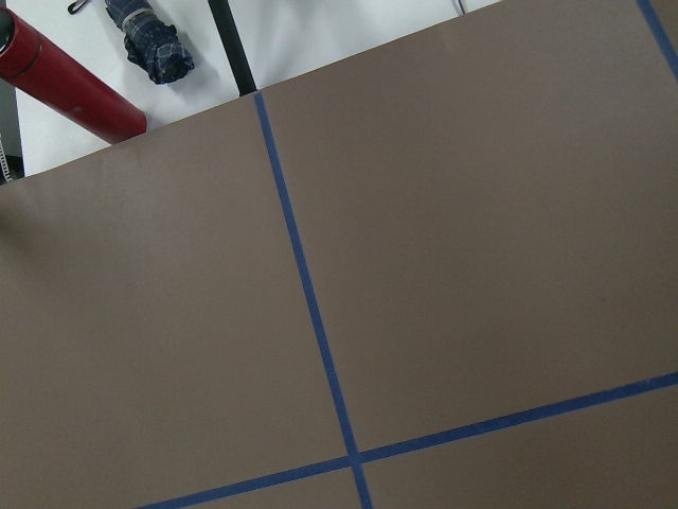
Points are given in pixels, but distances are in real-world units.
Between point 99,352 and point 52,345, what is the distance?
6.0 centimetres

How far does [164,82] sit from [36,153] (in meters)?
0.22

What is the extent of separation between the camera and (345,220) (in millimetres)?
502

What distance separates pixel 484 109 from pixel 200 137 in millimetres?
306

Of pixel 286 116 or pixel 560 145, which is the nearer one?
pixel 560 145

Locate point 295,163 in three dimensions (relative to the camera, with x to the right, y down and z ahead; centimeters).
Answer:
(-4.7, -9.9, 52.3)

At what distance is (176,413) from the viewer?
50.1cm

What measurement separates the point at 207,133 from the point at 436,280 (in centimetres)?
30.0

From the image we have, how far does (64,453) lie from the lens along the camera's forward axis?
0.52 meters

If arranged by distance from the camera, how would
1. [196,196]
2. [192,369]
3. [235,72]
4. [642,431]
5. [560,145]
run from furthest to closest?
[235,72]
[196,196]
[192,369]
[560,145]
[642,431]

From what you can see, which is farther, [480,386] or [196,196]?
[196,196]

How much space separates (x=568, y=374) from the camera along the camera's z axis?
43.5 cm

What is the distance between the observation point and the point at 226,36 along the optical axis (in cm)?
59.5

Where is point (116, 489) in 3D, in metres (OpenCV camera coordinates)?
(-0.227, 0.236, 0.499)

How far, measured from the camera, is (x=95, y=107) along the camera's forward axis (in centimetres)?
59.0

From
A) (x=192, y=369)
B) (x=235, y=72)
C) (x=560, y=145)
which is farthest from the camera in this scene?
(x=235, y=72)

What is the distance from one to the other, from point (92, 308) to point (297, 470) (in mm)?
283

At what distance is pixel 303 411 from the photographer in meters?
0.47

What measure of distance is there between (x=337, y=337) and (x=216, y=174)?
0.730ft

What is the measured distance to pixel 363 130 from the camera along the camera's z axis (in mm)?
514

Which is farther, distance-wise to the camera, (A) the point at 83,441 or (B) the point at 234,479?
(A) the point at 83,441

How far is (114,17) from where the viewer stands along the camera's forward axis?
0.68 meters

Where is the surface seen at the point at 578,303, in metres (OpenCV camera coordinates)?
(0.216, 0.042, 0.444)
